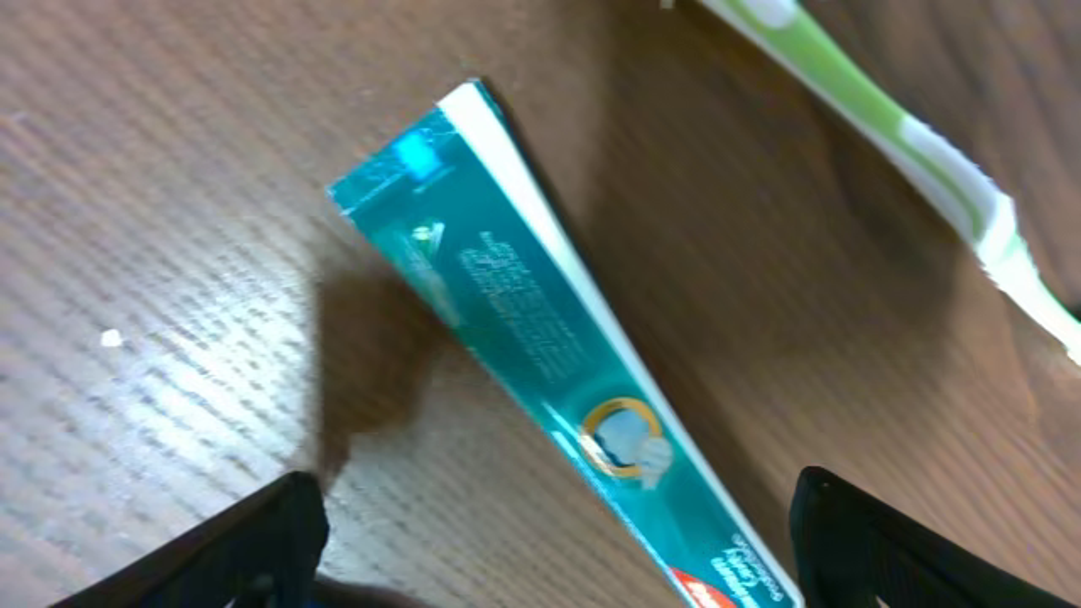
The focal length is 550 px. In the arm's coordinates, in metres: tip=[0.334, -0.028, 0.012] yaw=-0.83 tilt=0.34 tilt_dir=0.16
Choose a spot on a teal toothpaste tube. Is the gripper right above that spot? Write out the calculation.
Teal toothpaste tube: pixel (441, 200)
Going straight down, the gripper lands at: (520, 442)
Error right in the image: about -0.016 m
Error up in the image: about 0.051 m
Image right, in the arm's axes = (cos(yaw), sin(yaw)) = (cos(-0.83), sin(-0.83)) = (0.675, -0.738)
Image up, in the arm's axes = (-sin(yaw), cos(yaw)) = (0.738, 0.675)
Move = error right * image right + error up * image up = -0.016 * (0.675, -0.738) + 0.051 * (0.738, 0.675) = (0.027, 0.046) m
Goal = tip + move = (0.334, -0.028) + (0.027, 0.046) = (0.361, 0.018) m
Distance to move = sqrt(0.027^2 + 0.046^2) = 0.053 m
Lined up (within 0.02 m)? 0.053 >= 0.02, so no
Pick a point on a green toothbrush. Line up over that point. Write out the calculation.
Green toothbrush: pixel (929, 162)
Going straight down, the gripper lands at: (520, 442)
Error right in the image: about 0.083 m
Error up in the image: about 0.060 m
Image right, in the arm's axes = (cos(yaw), sin(yaw)) = (cos(-0.83), sin(-0.83)) = (0.675, -0.738)
Image up, in the arm's axes = (-sin(yaw), cos(yaw)) = (0.738, 0.675)
Move = error right * image right + error up * image up = 0.083 * (0.675, -0.738) + 0.060 * (0.738, 0.675) = (0.100, -0.021) m
Goal = tip + move = (0.334, -0.028) + (0.100, -0.021) = (0.434, -0.049) m
Distance to move = sqrt(0.100^2 + (-0.021)^2) = 0.102 m
Lined up before moving (within 0.02 m)? 0.102 >= 0.02, so no
